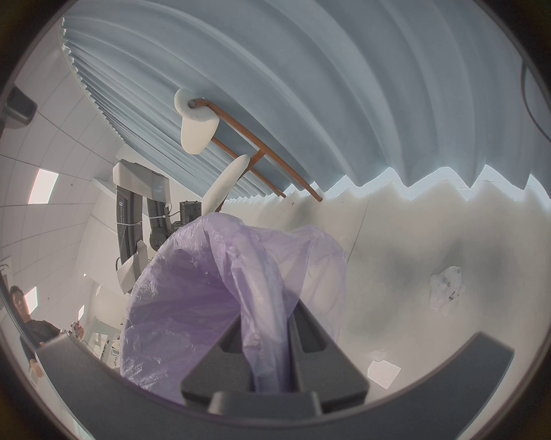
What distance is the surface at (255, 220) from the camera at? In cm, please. 123.1 cm
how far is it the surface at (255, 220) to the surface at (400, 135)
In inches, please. 43.1 in
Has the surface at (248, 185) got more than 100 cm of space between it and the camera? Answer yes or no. yes
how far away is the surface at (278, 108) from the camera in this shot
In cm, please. 47.6 cm
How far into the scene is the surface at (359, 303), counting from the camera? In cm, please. 37.9 cm
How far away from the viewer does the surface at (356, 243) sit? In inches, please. 19.8 in
